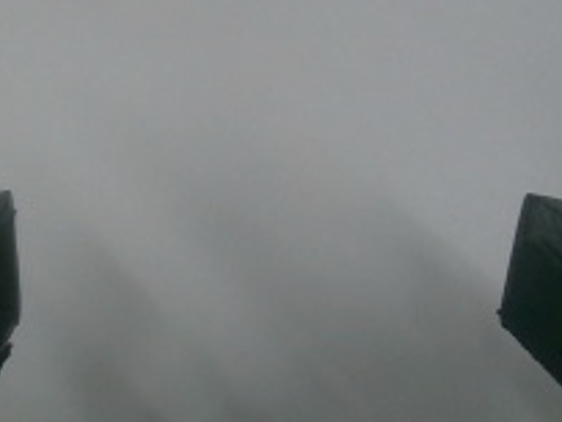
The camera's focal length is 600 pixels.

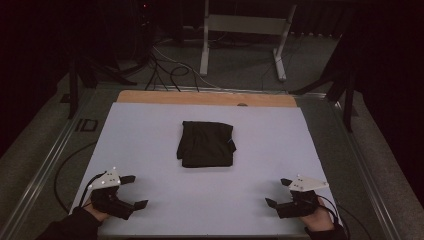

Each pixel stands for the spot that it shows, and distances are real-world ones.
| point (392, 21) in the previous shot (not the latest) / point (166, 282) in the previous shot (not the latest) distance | 11.1 cm |
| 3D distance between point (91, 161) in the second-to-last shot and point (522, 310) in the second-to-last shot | 11.1 cm |
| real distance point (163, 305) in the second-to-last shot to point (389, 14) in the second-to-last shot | 11.8 cm |
